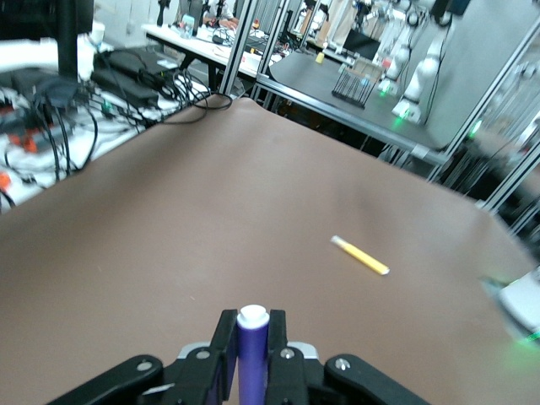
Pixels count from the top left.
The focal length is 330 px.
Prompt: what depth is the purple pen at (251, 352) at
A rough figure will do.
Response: 0.15 m

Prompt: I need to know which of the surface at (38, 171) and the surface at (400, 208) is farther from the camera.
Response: The surface at (400, 208)

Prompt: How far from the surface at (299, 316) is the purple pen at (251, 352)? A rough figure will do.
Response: 0.33 m

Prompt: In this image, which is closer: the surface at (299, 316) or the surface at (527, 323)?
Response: The surface at (299, 316)

